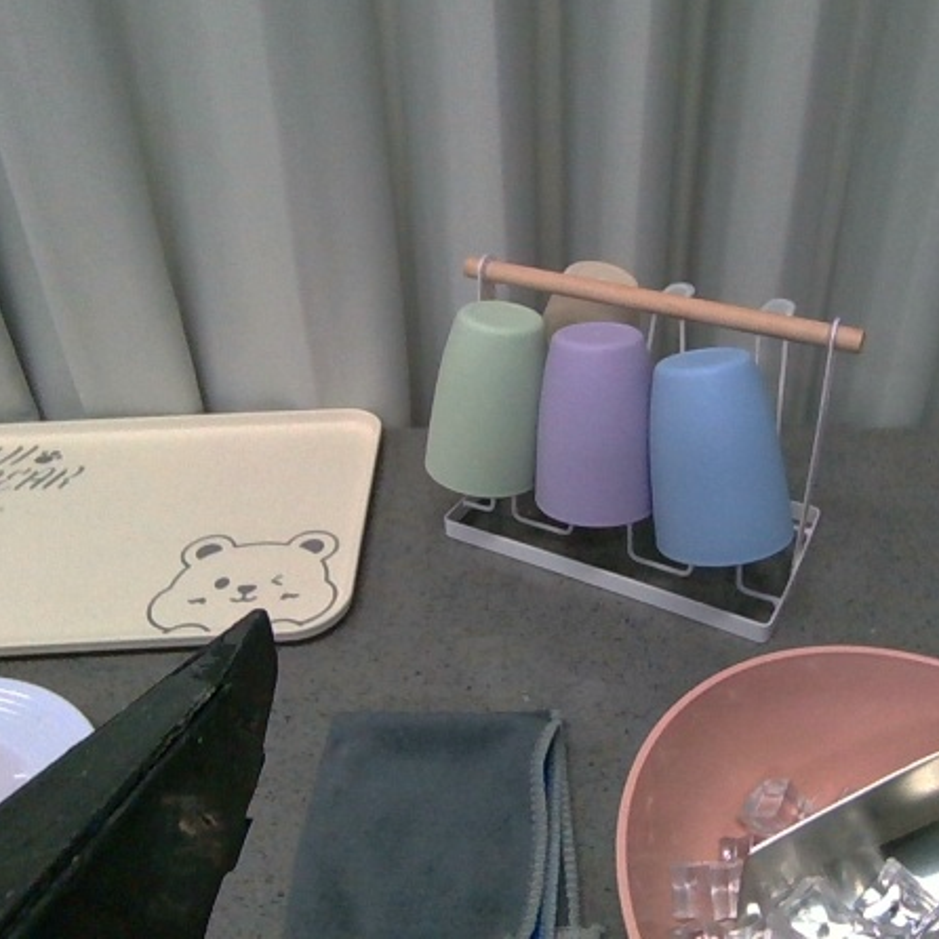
> The pink bowl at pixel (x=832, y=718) is how far from the camera? I need it in m. Digits only.
0.362
> gripper pushed 0.4 meters where it points... still short of the grey cloth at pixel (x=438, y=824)? Return a boolean.
False
> Please report the left/right offset of the pink bowl from the gripper. I need it in m. Digits only. Count right as positive.
0.120
> With respect to the gripper, is the grey cloth located on the left or on the right?
left
> Is the grey cloth higher or lower than the gripper's aim point in the wrist camera, and by what distance? I need it in m. Digits only. Positive means up.
-0.277
